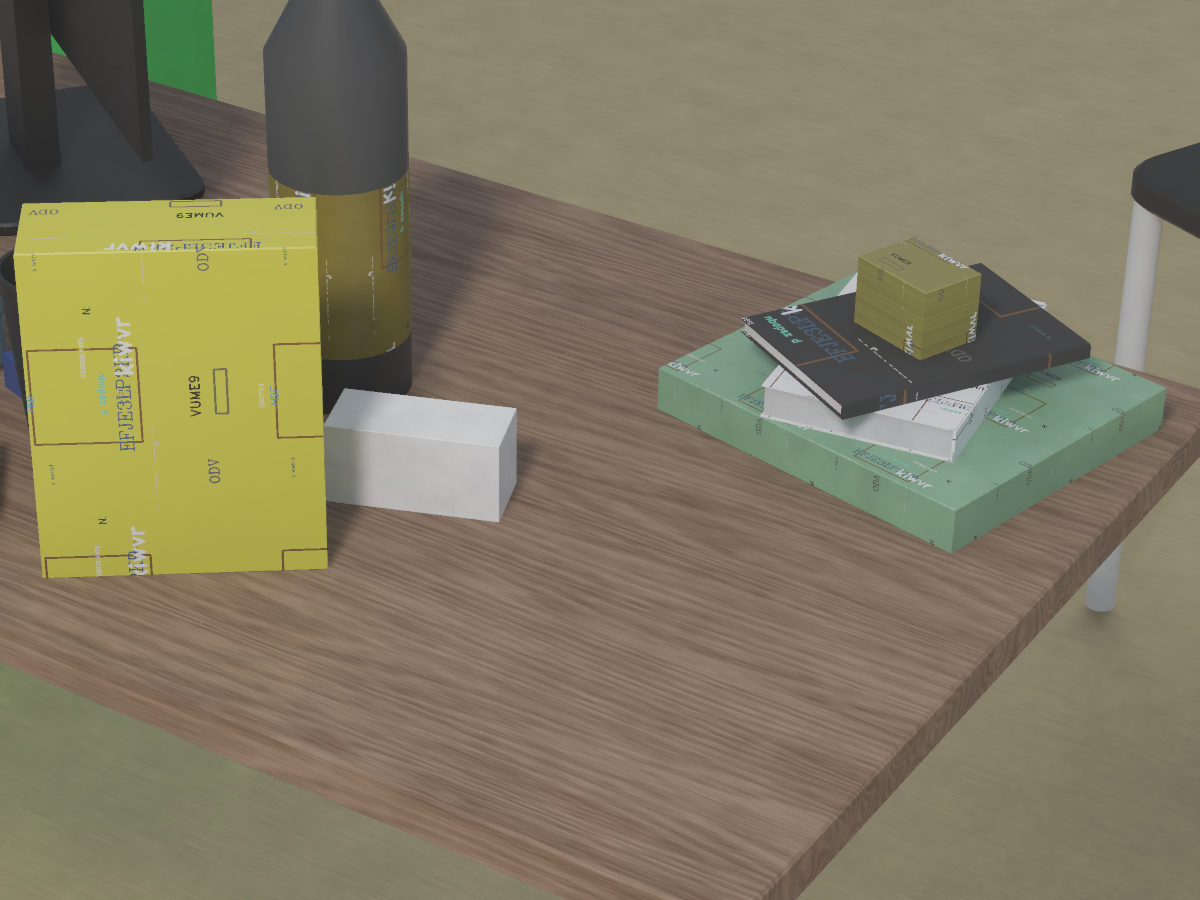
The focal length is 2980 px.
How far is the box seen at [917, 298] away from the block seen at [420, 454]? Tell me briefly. Roughly 1.1 ft in a straight line.
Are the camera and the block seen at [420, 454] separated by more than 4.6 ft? yes
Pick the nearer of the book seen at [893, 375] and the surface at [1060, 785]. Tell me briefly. The book seen at [893, 375], it seems.
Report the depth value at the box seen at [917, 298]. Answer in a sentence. The box seen at [917, 298] sits about 6.0 ft away.
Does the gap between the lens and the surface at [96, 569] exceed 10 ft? no
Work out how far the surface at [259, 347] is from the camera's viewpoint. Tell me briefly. Looks like 5.5 ft.
